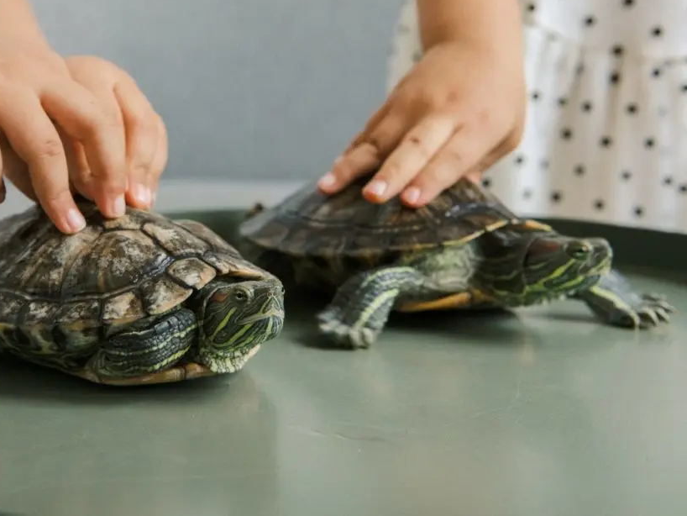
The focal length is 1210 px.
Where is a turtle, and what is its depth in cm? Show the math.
Position in the image: (433, 258)
Edge pixels: (241, 240), (674, 309)
Size in pixels = √((674 - 241)² + (309 - 240)²) = 438 px
Real size ≈ 21.3 cm
Distance from the camera = focal length × real size / size in pixels = 1210 × 21.3 / 438 = 58.8 cm
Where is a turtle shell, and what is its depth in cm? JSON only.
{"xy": [78, 276], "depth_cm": 49.7}
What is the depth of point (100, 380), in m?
0.489
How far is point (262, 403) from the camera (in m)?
0.478
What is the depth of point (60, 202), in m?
0.520
